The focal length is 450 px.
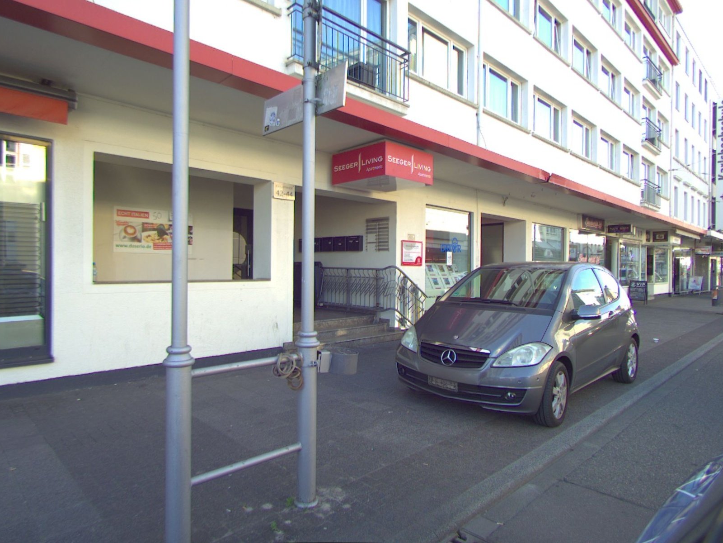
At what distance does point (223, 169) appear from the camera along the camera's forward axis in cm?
623

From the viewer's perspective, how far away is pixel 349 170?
24.0 ft

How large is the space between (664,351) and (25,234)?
10.1 meters

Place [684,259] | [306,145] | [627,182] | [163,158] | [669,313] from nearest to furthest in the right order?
1. [306,145]
2. [163,158]
3. [669,313]
4. [627,182]
5. [684,259]

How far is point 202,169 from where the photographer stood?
615 centimetres

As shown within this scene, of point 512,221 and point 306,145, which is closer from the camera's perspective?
point 306,145

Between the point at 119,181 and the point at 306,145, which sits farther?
the point at 119,181

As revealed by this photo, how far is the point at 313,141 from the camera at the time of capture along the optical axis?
9.07ft

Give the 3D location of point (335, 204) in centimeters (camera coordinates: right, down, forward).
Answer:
(-63, -149, 1040)

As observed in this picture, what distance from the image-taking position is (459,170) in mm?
9519

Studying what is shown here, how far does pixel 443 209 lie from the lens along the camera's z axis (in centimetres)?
1191

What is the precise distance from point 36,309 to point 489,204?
32.9 feet

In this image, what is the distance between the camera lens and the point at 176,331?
5.81m

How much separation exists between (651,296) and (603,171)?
6419 millimetres

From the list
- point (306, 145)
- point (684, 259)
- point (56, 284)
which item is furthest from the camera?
point (684, 259)

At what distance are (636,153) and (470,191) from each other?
15.5 meters

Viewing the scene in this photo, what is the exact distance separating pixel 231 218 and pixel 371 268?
306 cm

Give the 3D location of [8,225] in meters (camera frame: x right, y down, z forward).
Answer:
(-3.85, -0.49, 4.63)

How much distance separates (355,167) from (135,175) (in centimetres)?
371

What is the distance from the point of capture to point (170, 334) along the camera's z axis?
577 cm

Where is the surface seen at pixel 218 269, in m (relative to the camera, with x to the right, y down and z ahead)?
(-4.78, -0.08, 14.66)

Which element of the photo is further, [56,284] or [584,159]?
[584,159]

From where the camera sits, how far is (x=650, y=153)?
22980mm
